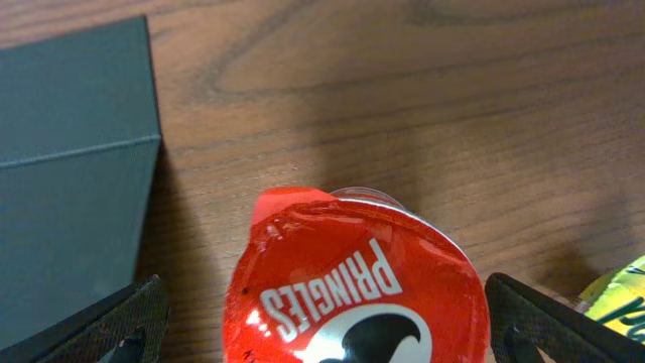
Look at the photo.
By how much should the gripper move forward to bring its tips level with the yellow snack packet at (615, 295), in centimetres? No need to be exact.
approx. 3cm
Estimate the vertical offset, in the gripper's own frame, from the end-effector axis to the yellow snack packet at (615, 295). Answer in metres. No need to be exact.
0.03m down
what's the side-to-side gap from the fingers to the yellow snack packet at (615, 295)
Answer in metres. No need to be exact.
0.12m to the right
